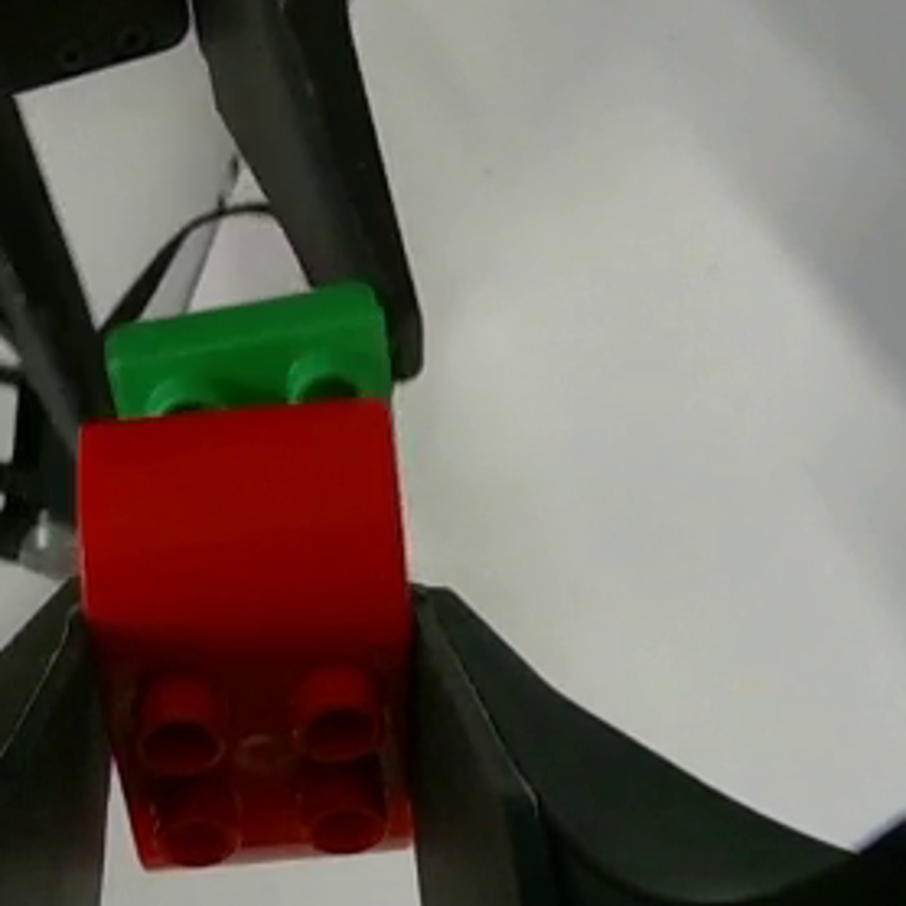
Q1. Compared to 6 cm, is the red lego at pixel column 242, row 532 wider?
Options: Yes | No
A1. No

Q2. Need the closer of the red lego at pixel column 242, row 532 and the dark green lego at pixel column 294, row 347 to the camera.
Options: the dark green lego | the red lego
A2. the red lego

